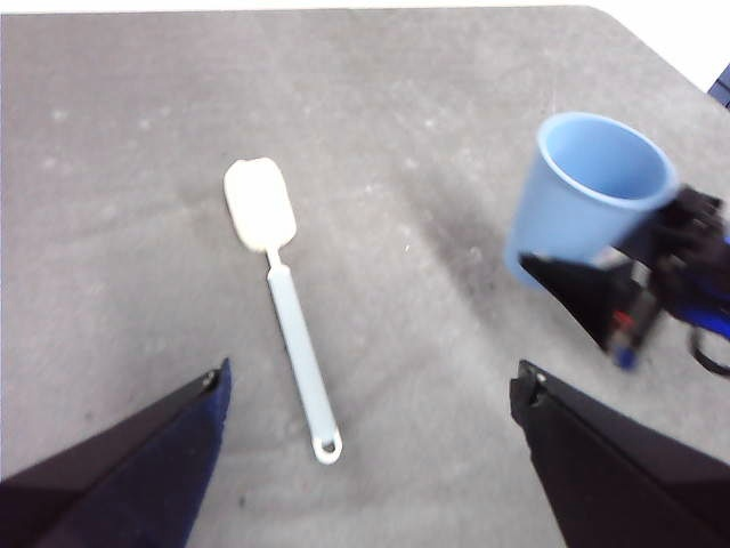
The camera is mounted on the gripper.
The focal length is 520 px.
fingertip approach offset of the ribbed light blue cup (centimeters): 26.9
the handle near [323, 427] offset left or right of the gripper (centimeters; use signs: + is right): -3.8
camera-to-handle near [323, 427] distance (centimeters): 38.6
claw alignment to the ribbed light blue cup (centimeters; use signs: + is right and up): 16.6, 0.5
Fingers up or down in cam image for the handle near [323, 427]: down
